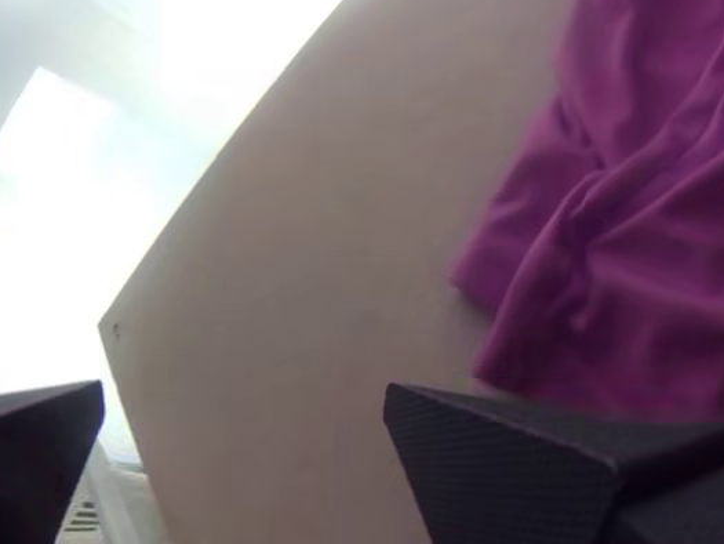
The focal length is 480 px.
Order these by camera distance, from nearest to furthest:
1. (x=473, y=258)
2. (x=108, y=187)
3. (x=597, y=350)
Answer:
(x=597, y=350) < (x=473, y=258) < (x=108, y=187)

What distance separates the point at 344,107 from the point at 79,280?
38.8 centimetres

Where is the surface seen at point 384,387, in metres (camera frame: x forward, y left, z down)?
(0.222, -0.012, 0.054)

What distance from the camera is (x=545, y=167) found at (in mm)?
195

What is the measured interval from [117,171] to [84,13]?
173 millimetres

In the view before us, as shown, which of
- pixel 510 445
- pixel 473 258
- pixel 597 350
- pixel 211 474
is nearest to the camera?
pixel 510 445

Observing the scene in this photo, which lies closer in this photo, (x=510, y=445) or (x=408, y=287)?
(x=510, y=445)

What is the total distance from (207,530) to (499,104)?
11.44 inches

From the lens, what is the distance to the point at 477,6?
258 millimetres

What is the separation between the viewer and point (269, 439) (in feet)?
0.803

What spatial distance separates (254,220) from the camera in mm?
304

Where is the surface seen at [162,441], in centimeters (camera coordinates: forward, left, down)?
(28.8, 13.1, 11.6)

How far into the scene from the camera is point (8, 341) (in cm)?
46.8

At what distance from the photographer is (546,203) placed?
196 millimetres

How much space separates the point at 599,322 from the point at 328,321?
138mm

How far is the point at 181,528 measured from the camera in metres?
0.255

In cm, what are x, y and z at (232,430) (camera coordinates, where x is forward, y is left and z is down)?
(26.0, 7.3, 9.3)

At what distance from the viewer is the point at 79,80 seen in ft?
1.192

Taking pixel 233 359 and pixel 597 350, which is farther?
pixel 233 359

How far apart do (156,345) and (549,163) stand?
28.2 centimetres

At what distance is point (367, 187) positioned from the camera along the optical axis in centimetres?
26.4

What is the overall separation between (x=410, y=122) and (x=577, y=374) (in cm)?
16.3
